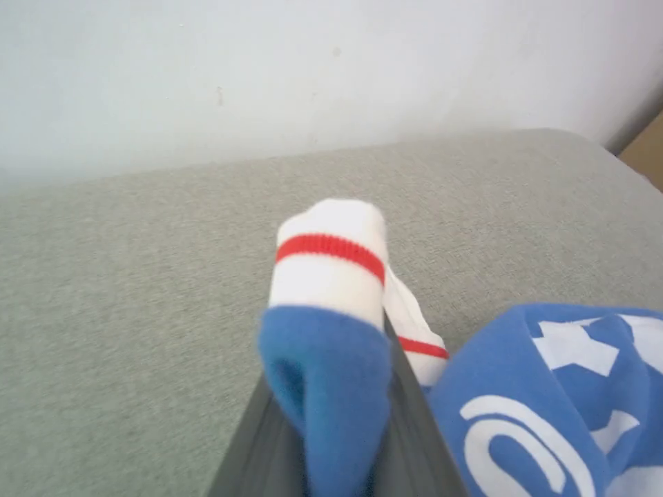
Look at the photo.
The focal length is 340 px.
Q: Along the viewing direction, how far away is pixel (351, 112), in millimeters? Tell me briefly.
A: From the lens, pixel (351, 112) is about 471 millimeters away.
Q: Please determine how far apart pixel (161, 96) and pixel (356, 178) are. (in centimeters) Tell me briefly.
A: Straight-line distance, pixel (161, 96) to pixel (356, 178): 22.4 centimeters.
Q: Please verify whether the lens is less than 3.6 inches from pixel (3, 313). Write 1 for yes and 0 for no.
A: 0
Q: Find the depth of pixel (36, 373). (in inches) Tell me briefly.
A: Pixel (36, 373) has a depth from the camera of 6.0 inches.
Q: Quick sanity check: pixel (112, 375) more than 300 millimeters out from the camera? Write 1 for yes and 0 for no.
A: 0
